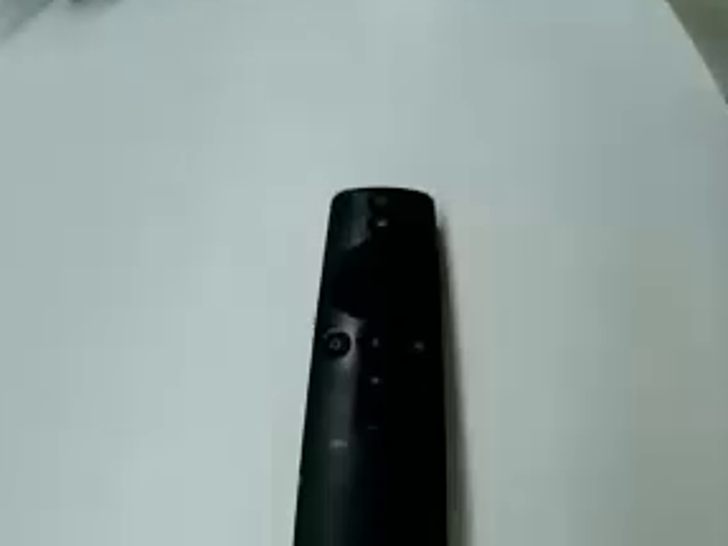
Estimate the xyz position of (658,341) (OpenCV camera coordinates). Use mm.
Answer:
(100, 22, 162)

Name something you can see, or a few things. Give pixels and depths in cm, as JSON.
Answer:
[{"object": "white table", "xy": [44, 293], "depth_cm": 20.1}]

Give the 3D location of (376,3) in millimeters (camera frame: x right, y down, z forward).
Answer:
(8, -174, 318)

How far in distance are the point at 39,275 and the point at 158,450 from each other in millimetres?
108

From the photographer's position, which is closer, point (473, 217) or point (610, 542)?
point (610, 542)

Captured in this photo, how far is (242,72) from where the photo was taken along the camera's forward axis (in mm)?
281

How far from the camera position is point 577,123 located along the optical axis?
0.23 meters

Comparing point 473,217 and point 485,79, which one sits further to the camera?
point 485,79

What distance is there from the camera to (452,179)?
0.21 m

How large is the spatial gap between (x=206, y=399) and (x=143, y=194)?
0.364 feet

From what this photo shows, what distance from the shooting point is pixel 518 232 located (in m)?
0.20

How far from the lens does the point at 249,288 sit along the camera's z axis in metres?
0.19

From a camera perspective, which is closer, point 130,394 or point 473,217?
point 130,394

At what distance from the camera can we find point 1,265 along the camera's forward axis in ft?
0.70

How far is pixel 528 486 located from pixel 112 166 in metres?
0.23

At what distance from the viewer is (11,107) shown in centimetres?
30.6

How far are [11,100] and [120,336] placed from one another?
0.26m

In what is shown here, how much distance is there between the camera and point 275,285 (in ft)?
0.63
